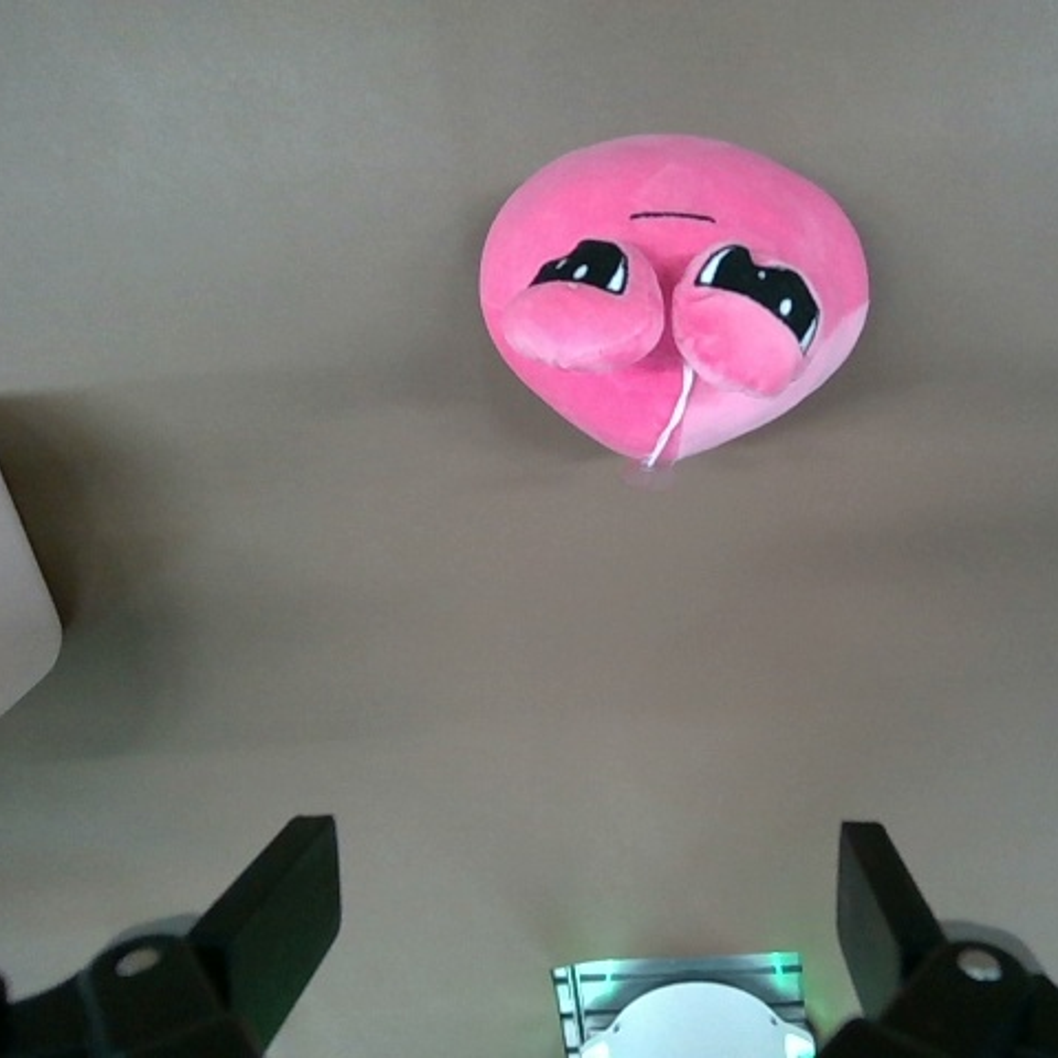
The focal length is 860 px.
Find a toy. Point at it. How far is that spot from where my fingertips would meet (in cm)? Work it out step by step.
Where the fingertips would meet: at (597, 843), depth ≈ 16.4 cm
Toy: at (675, 285), depth ≈ 33.0 cm
Forward = object depth − fingertip depth = 33.0 − 16.4 = 16.6 cm
Right of the fingertips ≈ 1.9 cm
Down from the fingertips ≈ -15.5 cm
Distance = √(forward² + right² + down²) = √(16.6² + 1.9² + (-15.5)²) = 22.8 cm
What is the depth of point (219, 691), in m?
0.579
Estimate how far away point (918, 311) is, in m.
0.483
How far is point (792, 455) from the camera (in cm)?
51.4
